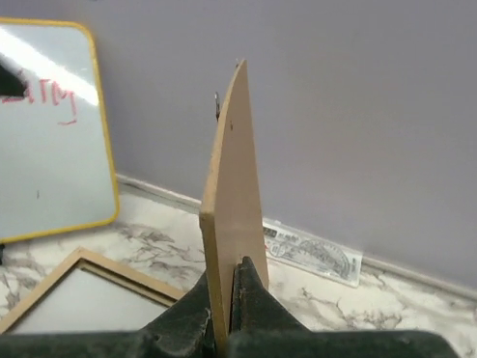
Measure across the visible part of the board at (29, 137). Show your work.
Real size ≈ 28.3 cm
Edges: (29, 20), (29, 237)
Apparent size = 237 − 20 = 217 px
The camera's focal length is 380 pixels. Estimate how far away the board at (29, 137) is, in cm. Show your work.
Depth = focal length × real size ÷ apparent size = 380 × 28.3 ÷ 217 = 49.6 cm
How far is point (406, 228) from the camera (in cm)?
58.2
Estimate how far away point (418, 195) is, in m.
0.541
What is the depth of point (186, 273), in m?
0.538
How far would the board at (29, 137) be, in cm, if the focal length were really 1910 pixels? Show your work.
Depth = focal length × real size ÷ apparent size = 1910 × 28.3 ÷ 217 = 249.1 cm
